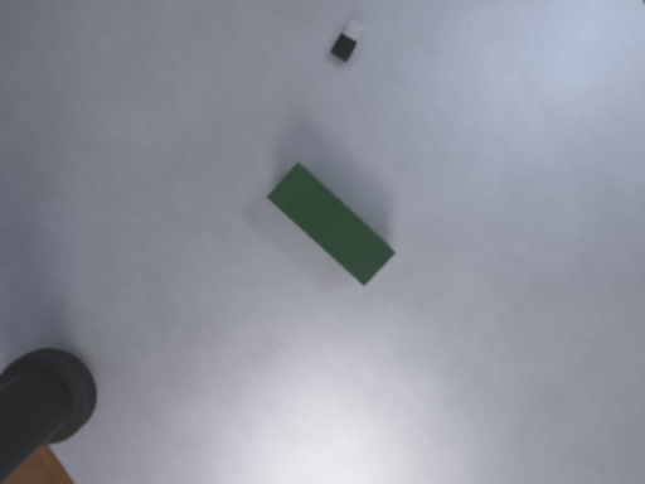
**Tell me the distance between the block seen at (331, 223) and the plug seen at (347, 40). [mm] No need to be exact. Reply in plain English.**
The distance from the block seen at (331, 223) to the plug seen at (347, 40) is 159mm.

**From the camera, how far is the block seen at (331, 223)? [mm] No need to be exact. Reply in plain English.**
The camera is separated from the block seen at (331, 223) by 421mm.

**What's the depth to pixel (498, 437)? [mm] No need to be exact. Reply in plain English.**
In camera coordinates, pixel (498, 437) has a depth of 498mm.

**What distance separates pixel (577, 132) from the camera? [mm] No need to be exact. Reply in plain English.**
Relative to the camera, pixel (577, 132) sits at a depth of 460mm.

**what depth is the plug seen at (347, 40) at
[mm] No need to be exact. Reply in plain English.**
The plug seen at (347, 40) lies at roughly 441mm from the camera.

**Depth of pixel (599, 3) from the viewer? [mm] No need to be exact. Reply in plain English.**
Seen from the camera, pixel (599, 3) lies at a depth of 445mm.

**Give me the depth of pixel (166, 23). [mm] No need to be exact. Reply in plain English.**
Pixel (166, 23) is at a depth of 457mm.

